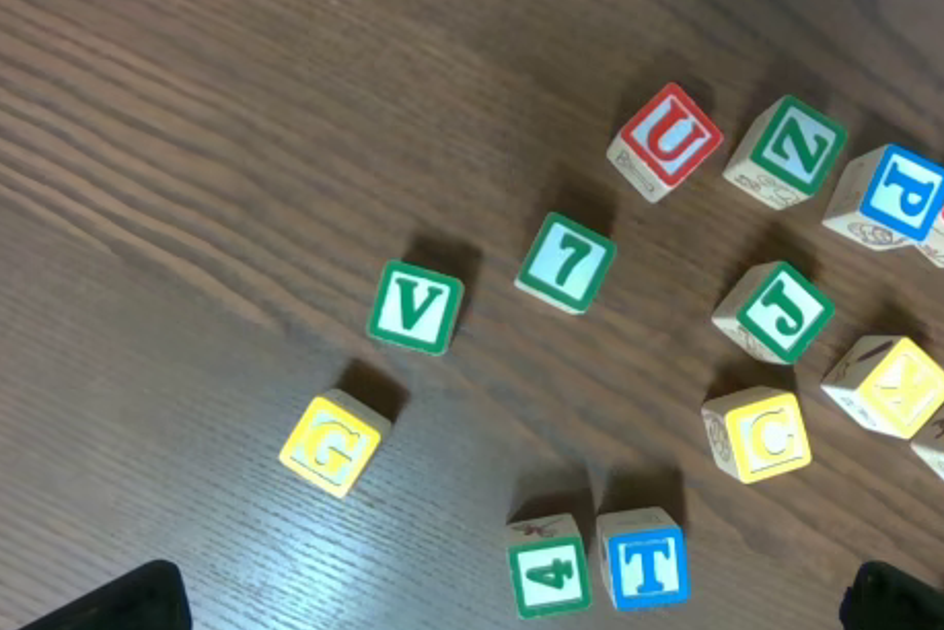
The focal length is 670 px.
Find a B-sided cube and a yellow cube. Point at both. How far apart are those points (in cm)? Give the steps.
B-sided cube: at (774, 313), depth ≈ 26.0 cm
Yellow cube: at (338, 433), depth ≈ 25.8 cm
Difference in the image plane ≈ 17.5 cm
Depth difference = 26.0 − 25.8 = 0.2 cm
Distance = √(difference in the image plane² + depth difference²) = √(17.5² + 0.2²) = 17.5 cm
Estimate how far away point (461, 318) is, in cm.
28.7
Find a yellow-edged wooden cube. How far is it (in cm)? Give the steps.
Position in the image: (887, 383)
Edges: (856, 420), (920, 351)
Size in pixels = √((920 − 856)² + (420 − 351)²) = 94 px
Actual size ≈ 3.7 cm
Depth = focal length × actual size ÷ size in pixels = 670 × 3.7 ÷ 94 = 26.4 cm
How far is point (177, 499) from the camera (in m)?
0.29
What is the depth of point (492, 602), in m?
0.29
